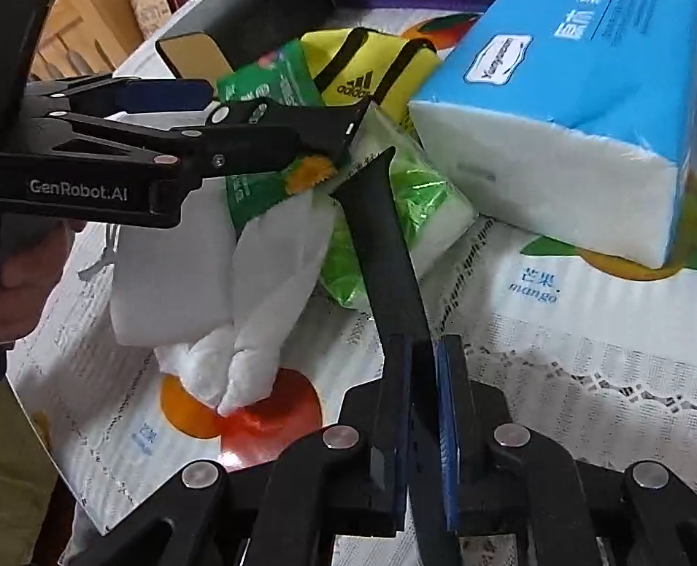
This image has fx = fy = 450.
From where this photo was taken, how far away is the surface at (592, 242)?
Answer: Maybe 5.4in.
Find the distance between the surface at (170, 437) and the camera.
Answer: It's 6.8in away.
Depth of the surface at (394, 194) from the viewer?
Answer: The surface at (394, 194) sits about 5.8in away.
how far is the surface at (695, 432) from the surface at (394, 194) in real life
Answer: My estimate is 4.9in.
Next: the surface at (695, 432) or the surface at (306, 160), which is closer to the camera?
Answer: The surface at (695, 432) is closer.
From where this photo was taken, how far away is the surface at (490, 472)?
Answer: I'd estimate 2.9in.
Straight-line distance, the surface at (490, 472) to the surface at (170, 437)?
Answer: Close to 5.8in.
